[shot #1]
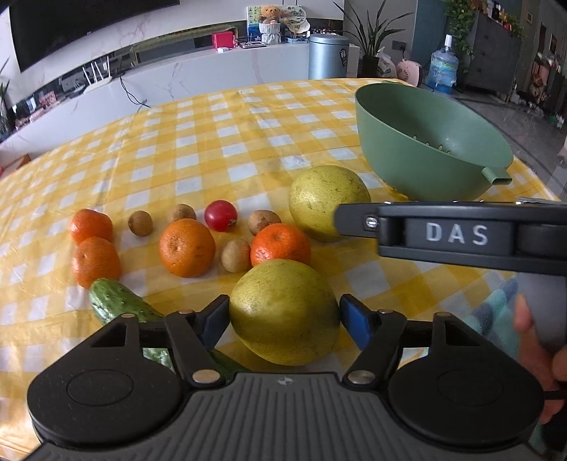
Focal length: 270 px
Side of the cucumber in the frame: left.
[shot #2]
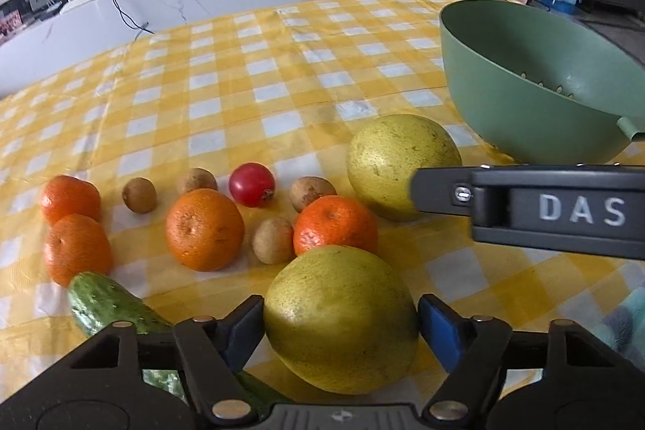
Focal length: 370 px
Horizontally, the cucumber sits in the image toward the left.
